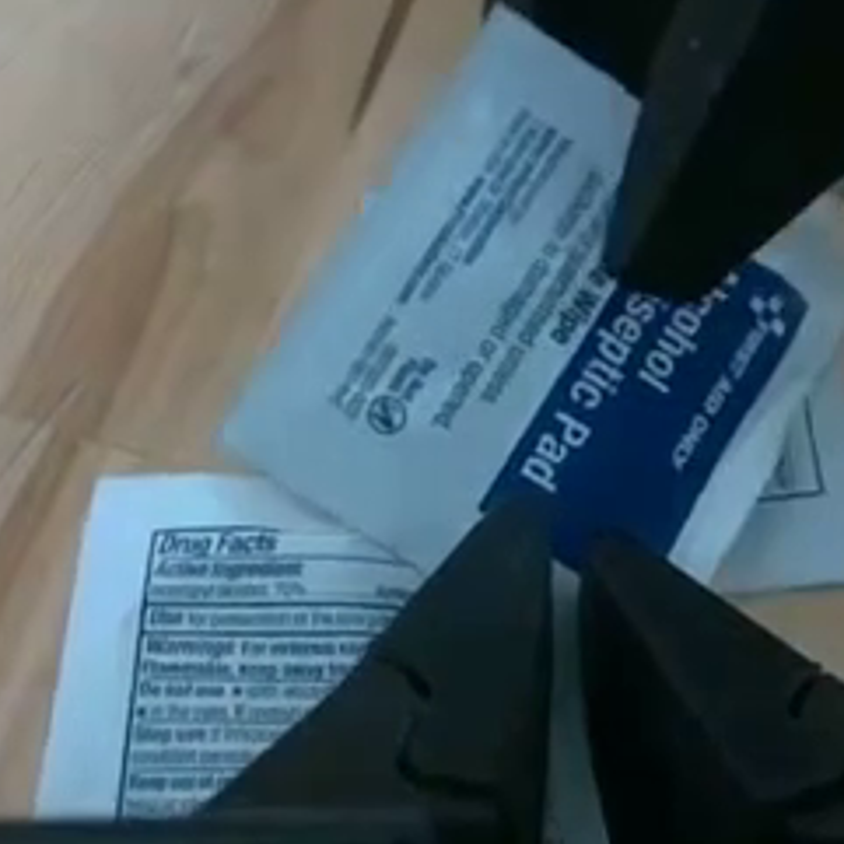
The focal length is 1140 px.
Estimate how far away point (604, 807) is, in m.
0.095
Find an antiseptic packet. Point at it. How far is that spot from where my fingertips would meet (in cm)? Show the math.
Where the fingertips would meet: at (563, 576), depth ~ 11.0 cm
Antiseptic packet: at (632, 404), depth ~ 11.2 cm
Ahead = object depth - fingertip depth = 11.2 - 11.0 = 0.2 cm
Right of the fingertips ~ 0.7 cm
Down from the fingertips ~ -1.6 cm
Distance = sqrt(ahead**2 + right**2 + down**2) = sqrt(0.2**2 + 0.7**2 + (-1.6)**2) = 1.8 cm
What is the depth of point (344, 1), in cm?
15.3
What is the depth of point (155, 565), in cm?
10.7
